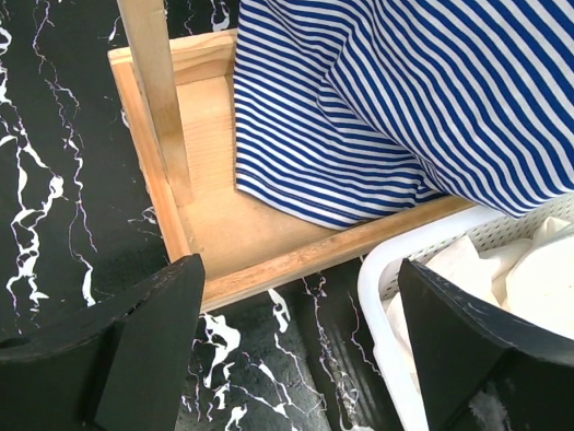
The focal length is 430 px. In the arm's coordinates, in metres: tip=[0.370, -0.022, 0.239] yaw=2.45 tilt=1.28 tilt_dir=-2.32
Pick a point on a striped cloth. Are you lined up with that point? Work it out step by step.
Striped cloth: pixel (510, 85)
Where the gripper would land if lowered vertically: (254, 343)
Offset right in the image: about 0.115 m
Offset up in the image: about 0.116 m
Image right, in the arm's axes = (cos(yaw), sin(yaw)) = (cos(2.45), sin(2.45)) = (-0.770, 0.638)
Image up, in the arm's axes = (-sin(yaw), cos(yaw)) = (-0.638, -0.770)
Move = offset right * image right + offset up * image up = 0.115 * (-0.770, 0.638) + 0.116 * (-0.638, -0.770) = (-0.163, -0.016) m
New position = tip + move = (0.370, -0.022) + (-0.163, -0.016) = (0.207, -0.038) m
Distance to move = sqrt((-0.163)^2 + (-0.016)^2) = 0.164 m
Lined up (within 0.02 m)? 0.164 >= 0.02, so no
